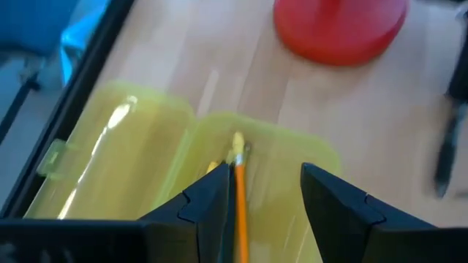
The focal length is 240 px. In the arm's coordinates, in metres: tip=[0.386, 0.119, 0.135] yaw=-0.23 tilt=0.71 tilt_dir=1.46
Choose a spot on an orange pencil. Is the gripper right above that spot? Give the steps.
Orange pencil: pixel (239, 197)
Going straight down, the gripper lands at: (260, 199)
Error right in the picture ~ -0.021 m
Error up in the picture ~ 0.002 m
Picture right, in the arm's axes = (cos(yaw), sin(yaw)) = (cos(-0.23), sin(-0.23)) = (0.974, -0.228)
Picture up, in the arm's axes = (-sin(yaw), cos(yaw)) = (0.228, 0.974)
Move = error right * picture right + error up * picture up = -0.021 * (0.974, -0.228) + 0.002 * (0.228, 0.974) = (-0.020, 0.007) m
Goal = tip + move = (0.386, 0.119) + (-0.020, 0.007) = (0.366, 0.126) m
Distance to move = sqrt((-0.020)**2 + 0.007**2) = 0.021 m
Lined up (within 0.02 m)? 0.021 >= 0.02, so no
